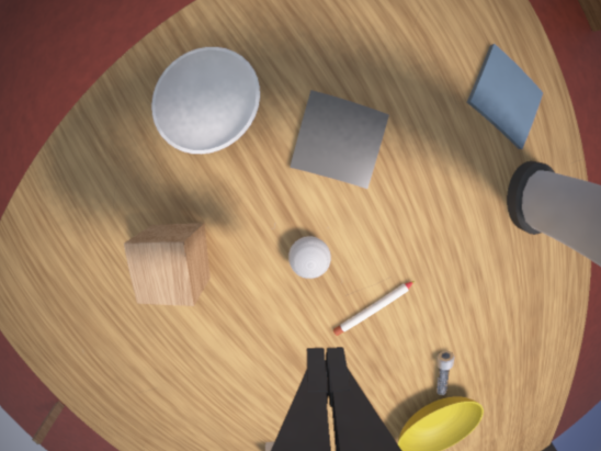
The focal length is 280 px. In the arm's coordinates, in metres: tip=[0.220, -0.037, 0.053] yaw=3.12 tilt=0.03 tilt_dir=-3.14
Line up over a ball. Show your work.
Ball: pixel (309, 257)
Where the gripper would land: (311, 266)
Error right in the picture ≈ -0.001 m
Error up in the picture ≈ 0.009 m
Picture right, in the arm's axes = (cos(yaw), sin(yaw)) = (cos(3.12), sin(3.12)) = (-1.000, 0.022)
Picture up, in the arm's axes = (-sin(yaw), cos(yaw)) = (-0.022, -1.000)
Move = error right · picture right + error up · picture up = -0.001 · (-1.000, 0.022) + 0.009 · (-0.022, -1.000) = (0.001, -0.009) m
Target = tip + move = (0.220, -0.037) + (0.001, -0.009) = (0.221, -0.046) m
Distance to move = √(0.001² + (-0.009)²) = 0.009 m
Lined up to begin with (within 0.02 m)? 0.009 < 0.02, so yes
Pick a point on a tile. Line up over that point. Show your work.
Tile: pixel (339, 139)
Where the gripper would land: (311, 266)
Error right in the picture ≈ 0.029 m
Error up in the picture ≈ 0.110 m
Picture right, in the arm's axes = (cos(yaw), sin(yaw)) = (cos(3.12), sin(3.12)) = (-1.000, 0.022)
Picture up, in the arm's axes = (-sin(yaw), cos(yaw)) = (-0.022, -1.000)
Move = error right · picture right + error up · picture up = 0.029 · (-1.000, 0.022) + 0.110 · (-0.022, -1.000) = (-0.031, -0.109) m
Target = tip + move = (0.220, -0.037) + (-0.031, -0.109) = (0.189, -0.146) m
Distance to move = √((-0.031)² + (-0.109)²) = 0.113 m
Lined up to begin with (within 0.02 m)? 0.113 ≥ 0.02, so no
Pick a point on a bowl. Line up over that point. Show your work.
Bowl: pixel (205, 100)
Where the gripper would land: (311, 266)
Error right in the picture ≈ -0.093 m
Error up in the picture ≈ 0.155 m
Picture right, in the arm's axes = (cos(yaw), sin(yaw)) = (cos(3.12), sin(3.12)) = (-1.000, 0.022)
Picture up, in the arm's axes = (-sin(yaw), cos(yaw)) = (-0.022, -1.000)
Move = error right · picture right + error up · picture up = -0.093 · (-1.000, 0.022) + 0.155 · (-0.022, -1.000) = (0.090, -0.157) m
Target = tip + move = (0.220, -0.037) + (0.090, -0.157) = (0.310, -0.194) m
Distance to move = √(0.090² + (-0.157)²) = 0.181 m
Lined up to begin with (within 0.02 m)? 0.181 ≥ 0.02, so no
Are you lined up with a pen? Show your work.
Pen: pixel (373, 308)
Where the gripper would land: (311, 266)
Error right in the picture ≈ 0.070 m
Error up in the picture ≈ -0.066 m
Picture right, in the arm's axes = (cos(yaw), sin(yaw)) = (cos(3.12), sin(3.12)) = (-1.000, 0.022)
Picture up, in the arm's axes = (-sin(yaw), cos(yaw)) = (-0.022, -1.000)
Move = error right · picture right + error up · picture up = 0.070 · (-1.000, 0.022) + (-0.066) · (-0.022, -1.000) = (-0.069, 0.068) m
Target = tip + move = (0.220, -0.037) + (-0.069, 0.068) = (0.151, 0.031) m
Distance to move = √((-0.069)² + 0.068²) = 0.097 m
Lined up (within 0.02 m)? 0.097 ≥ 0.02, so no
